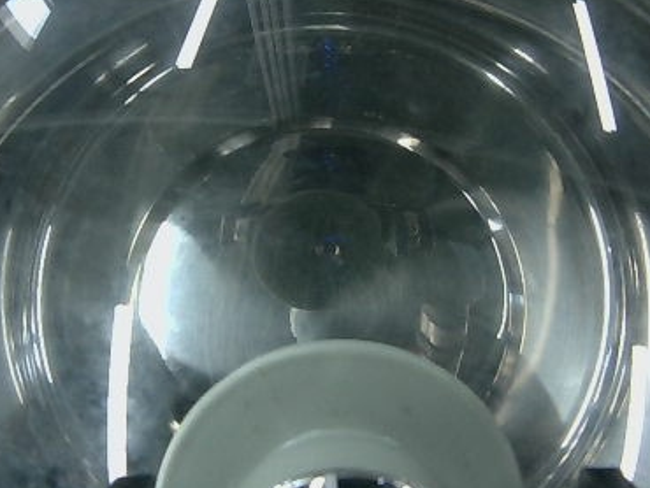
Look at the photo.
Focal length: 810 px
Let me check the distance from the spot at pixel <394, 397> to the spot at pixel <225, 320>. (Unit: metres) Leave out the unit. 0.109
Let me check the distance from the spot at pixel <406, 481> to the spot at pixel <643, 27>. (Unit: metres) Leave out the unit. 0.109
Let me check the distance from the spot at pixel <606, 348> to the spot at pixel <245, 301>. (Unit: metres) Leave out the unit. 0.111
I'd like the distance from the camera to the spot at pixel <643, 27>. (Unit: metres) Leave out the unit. 0.176
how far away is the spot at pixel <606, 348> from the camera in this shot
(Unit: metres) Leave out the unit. 0.242
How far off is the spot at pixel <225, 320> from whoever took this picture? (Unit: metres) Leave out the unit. 0.261
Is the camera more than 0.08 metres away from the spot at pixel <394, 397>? Yes.
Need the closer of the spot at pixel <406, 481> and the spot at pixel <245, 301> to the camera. spot at pixel <406, 481>
